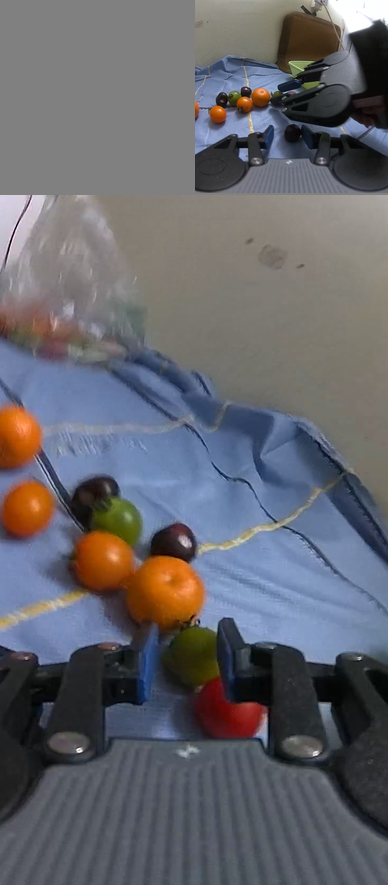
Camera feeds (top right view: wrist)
Q1. Tell me how wide the dark plum @ (292, 133) is. [inches]
A1. about 0.9 in

Q2. camera to the dark plum @ (292, 133) distance pls
[inches]
A2. about 5.7 in

Q3. What's the camera's distance to the blue cloth @ (227, 77) in inches?
A3. about 12.5 in

